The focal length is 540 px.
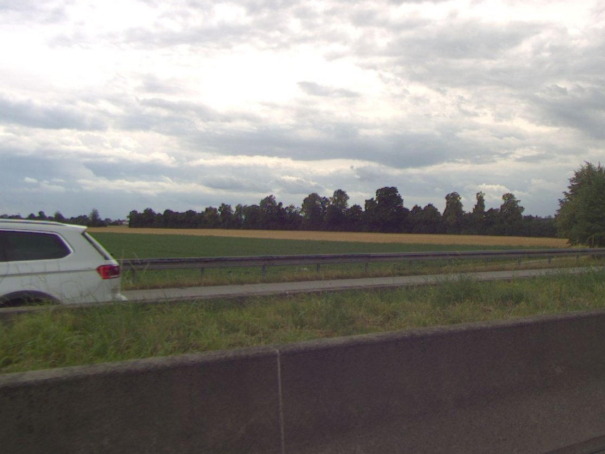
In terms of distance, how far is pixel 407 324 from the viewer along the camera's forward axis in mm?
3480

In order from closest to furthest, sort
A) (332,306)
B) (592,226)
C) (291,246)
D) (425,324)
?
(425,324) → (332,306) → (291,246) → (592,226)

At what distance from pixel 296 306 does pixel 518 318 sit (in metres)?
1.55

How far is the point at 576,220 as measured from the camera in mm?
43971

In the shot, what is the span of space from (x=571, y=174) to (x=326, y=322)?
5618 centimetres

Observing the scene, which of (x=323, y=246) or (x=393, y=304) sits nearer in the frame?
(x=393, y=304)

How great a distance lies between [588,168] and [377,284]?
5446cm

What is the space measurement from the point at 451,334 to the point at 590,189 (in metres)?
45.7

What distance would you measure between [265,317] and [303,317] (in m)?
0.26

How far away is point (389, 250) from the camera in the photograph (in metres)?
19.2

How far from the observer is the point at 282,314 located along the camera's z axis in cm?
378

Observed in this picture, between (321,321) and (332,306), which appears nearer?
(321,321)

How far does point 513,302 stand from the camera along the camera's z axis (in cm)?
440

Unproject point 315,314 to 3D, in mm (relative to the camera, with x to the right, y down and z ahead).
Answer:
(86, 578, 3730)

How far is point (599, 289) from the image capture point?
5172 mm

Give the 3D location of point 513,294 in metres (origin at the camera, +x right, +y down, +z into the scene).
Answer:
(1.88, 0.58, 4.72)

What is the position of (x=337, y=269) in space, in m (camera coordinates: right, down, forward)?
(0.49, 0.55, 7.32)

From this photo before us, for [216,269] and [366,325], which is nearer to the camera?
[366,325]

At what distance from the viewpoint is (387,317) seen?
12.3ft

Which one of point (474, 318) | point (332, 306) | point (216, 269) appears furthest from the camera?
point (216, 269)

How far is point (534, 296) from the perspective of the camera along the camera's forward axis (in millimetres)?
4660

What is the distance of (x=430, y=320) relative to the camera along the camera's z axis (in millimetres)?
3626

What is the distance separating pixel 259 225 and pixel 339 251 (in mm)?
1248
